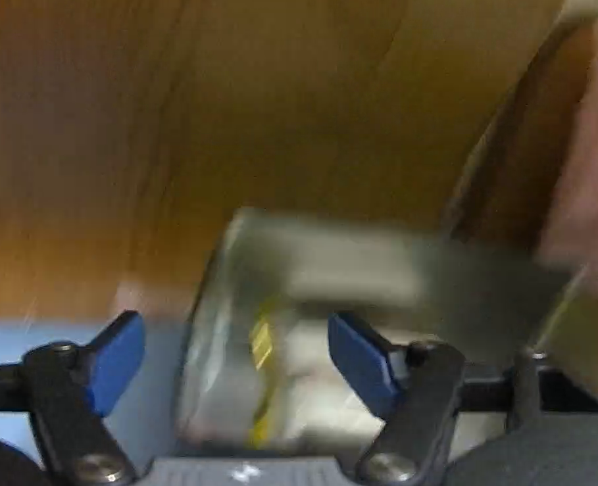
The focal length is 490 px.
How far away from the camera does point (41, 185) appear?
0.197 meters

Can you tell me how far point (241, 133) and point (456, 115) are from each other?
11.2 cm

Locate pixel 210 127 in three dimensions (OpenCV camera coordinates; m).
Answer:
(-0.038, -0.050, 0.204)

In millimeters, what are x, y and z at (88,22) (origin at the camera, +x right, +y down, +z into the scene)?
(-77, -82, 157)

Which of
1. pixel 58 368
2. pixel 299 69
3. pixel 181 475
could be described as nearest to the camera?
pixel 181 475

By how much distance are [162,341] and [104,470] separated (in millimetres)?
210

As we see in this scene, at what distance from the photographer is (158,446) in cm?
21.6

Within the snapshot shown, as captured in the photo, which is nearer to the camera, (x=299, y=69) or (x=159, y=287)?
(x=299, y=69)

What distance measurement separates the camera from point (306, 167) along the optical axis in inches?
9.24

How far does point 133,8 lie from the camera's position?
15.8 centimetres

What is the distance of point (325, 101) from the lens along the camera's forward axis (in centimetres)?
21.0

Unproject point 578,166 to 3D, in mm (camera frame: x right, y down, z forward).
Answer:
(178, -45, 271)

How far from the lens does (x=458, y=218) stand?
12.10 inches

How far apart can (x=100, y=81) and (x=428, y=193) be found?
185 mm

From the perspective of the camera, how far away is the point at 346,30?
0.187m

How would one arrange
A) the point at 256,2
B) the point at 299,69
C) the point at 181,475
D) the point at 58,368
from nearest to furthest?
1. the point at 181,475
2. the point at 58,368
3. the point at 256,2
4. the point at 299,69

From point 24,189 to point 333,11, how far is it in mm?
156

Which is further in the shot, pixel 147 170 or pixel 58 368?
pixel 147 170

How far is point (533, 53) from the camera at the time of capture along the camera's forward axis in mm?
222

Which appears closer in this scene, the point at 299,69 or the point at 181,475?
the point at 181,475

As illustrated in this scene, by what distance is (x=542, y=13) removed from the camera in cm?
20.2

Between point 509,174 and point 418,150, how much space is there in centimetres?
8.9

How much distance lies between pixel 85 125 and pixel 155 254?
0.082 metres
